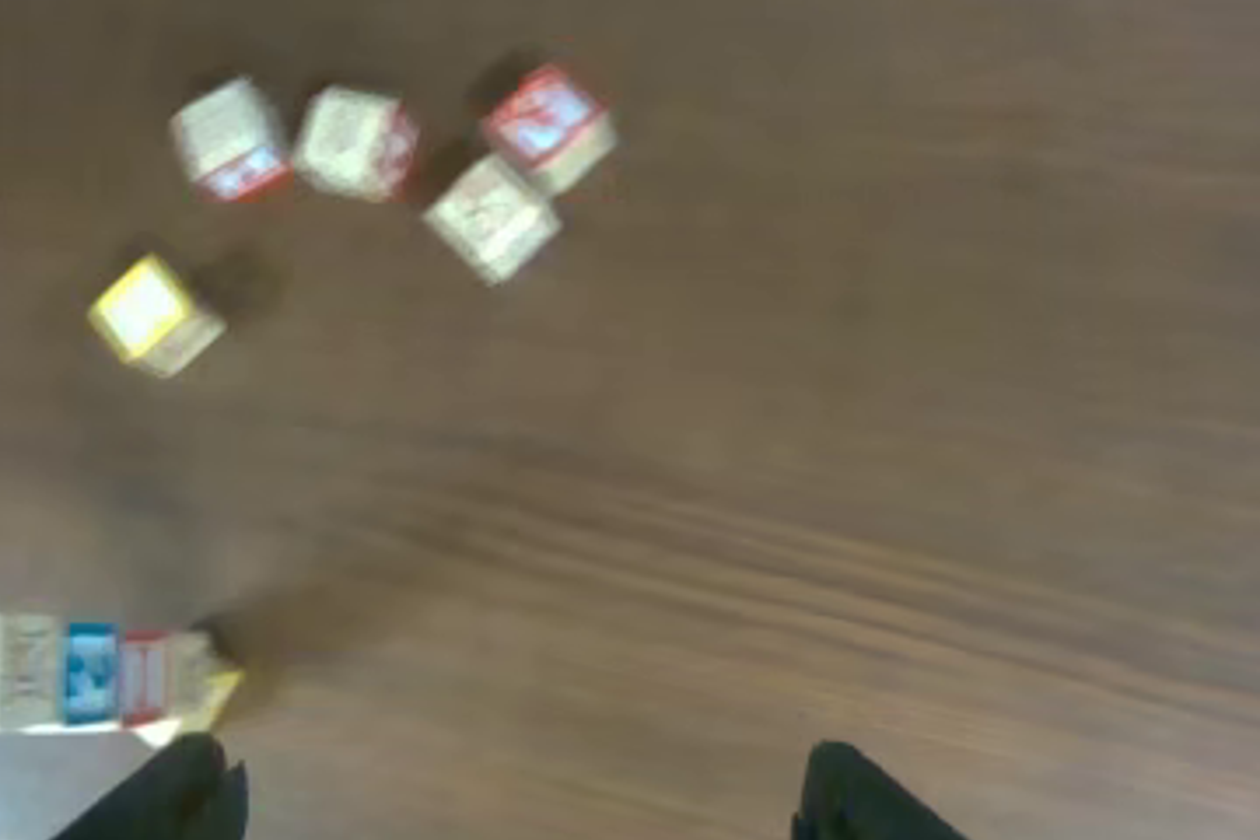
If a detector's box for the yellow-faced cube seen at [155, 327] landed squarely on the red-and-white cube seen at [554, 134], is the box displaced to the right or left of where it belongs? right
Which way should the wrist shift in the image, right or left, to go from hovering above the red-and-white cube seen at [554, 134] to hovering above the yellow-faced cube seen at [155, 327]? left
